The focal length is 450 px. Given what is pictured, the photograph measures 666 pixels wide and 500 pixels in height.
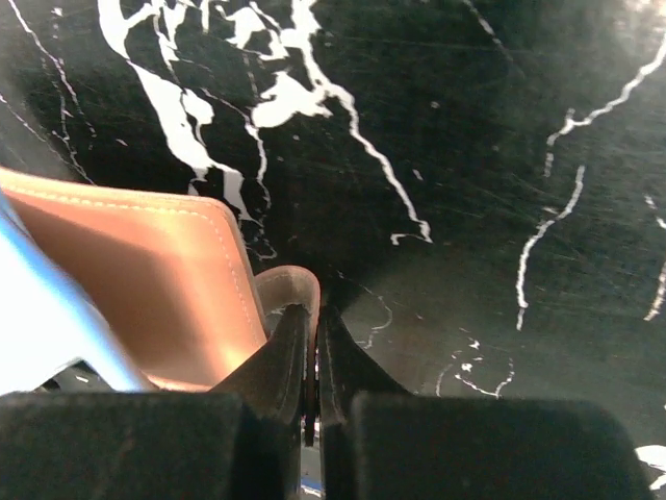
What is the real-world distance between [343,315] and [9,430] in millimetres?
120

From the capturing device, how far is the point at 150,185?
13.2 cm

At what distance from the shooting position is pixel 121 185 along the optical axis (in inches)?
5.37

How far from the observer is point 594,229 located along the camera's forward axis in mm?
97

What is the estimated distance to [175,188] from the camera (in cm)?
12.9

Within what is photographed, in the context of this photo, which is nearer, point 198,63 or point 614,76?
point 614,76

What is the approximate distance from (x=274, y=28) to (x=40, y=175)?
0.105 m

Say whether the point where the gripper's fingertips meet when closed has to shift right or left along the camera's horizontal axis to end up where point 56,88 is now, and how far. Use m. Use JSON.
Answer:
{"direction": "left", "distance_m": 0.066}

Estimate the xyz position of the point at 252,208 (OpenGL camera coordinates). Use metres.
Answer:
(-0.023, 0.011, -0.125)

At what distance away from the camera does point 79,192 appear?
0.350ft

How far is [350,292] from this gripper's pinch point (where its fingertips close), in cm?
1.8

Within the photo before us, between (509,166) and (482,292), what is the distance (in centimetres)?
4.0

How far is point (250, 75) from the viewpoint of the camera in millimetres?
96

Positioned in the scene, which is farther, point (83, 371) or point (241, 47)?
point (83, 371)

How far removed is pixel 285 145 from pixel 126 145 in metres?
0.049

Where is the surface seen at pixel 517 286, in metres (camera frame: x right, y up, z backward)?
(0.047, -0.009, -0.115)

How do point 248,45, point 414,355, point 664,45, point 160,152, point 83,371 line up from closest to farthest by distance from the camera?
point 664,45 < point 248,45 < point 160,152 < point 414,355 < point 83,371

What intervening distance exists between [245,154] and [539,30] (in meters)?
0.068

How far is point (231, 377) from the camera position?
0.085 m

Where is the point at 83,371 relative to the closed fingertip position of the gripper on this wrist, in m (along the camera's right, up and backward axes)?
(-0.167, -0.064, -0.157)

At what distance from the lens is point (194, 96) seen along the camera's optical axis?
104 mm

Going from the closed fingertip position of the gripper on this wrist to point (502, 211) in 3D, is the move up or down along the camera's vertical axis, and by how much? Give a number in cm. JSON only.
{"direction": "up", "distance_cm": 2.9}

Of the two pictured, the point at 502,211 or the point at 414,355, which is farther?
the point at 414,355

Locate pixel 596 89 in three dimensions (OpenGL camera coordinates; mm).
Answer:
(45, 27, -77)

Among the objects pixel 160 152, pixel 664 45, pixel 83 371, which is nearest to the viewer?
pixel 664 45

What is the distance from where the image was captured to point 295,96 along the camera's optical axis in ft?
0.315

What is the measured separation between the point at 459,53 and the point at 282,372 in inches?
2.64
